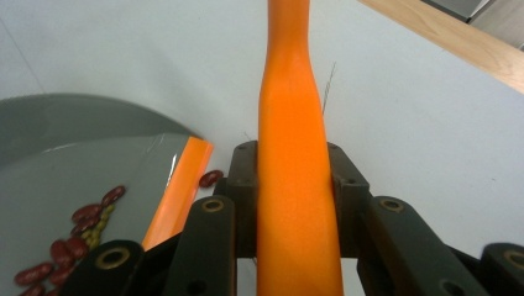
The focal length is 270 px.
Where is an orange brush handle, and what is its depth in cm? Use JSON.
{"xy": [297, 239], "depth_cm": 7.2}
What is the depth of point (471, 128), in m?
0.202
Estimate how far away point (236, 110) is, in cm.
20.0
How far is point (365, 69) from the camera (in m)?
0.229
